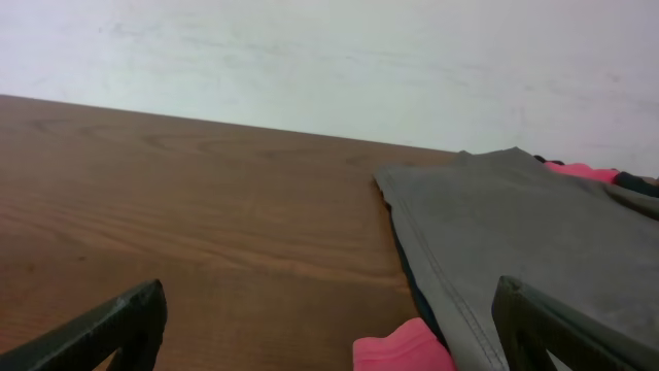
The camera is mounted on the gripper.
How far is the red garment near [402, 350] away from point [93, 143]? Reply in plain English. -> ~52.0 cm
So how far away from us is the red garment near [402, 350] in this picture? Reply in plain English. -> The red garment near [402, 350] sits about 24.2 cm away.
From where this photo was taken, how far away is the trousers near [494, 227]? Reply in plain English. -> Its depth is about 36.2 cm.
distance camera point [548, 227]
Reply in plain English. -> 36.2 cm or so.
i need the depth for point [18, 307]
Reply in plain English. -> That's 26.4 cm.
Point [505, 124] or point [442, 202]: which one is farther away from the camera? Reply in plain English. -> The farther one is point [505, 124].
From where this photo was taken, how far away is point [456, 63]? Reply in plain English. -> About 50.6 cm.
